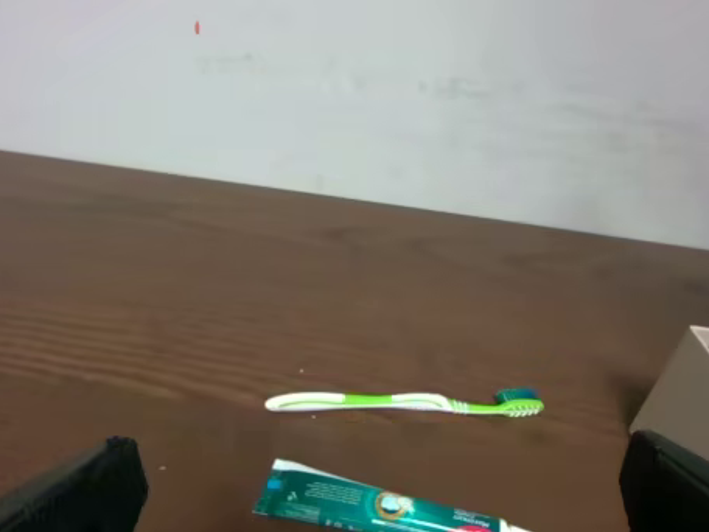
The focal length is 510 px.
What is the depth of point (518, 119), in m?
0.553
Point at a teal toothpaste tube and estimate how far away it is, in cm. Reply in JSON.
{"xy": [310, 497], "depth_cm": 26.0}
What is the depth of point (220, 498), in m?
0.263
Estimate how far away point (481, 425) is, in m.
0.332
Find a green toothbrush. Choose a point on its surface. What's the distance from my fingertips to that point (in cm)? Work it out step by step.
Where the fingertips would meet: pixel (366, 460), depth ≈ 9.5 cm
Green toothbrush: pixel (520, 403), depth ≈ 34.8 cm
Ahead = object depth − fingertip depth = 34.8 − 9.5 = 25.3 cm
Right of the fingertips ≈ 10.4 cm
Down from the fingertips ≈ 5.0 cm
Straight-line distance = √(ahead² + right² + down²) = √(25.3² + 10.4² + 5.0²) = 27.8 cm
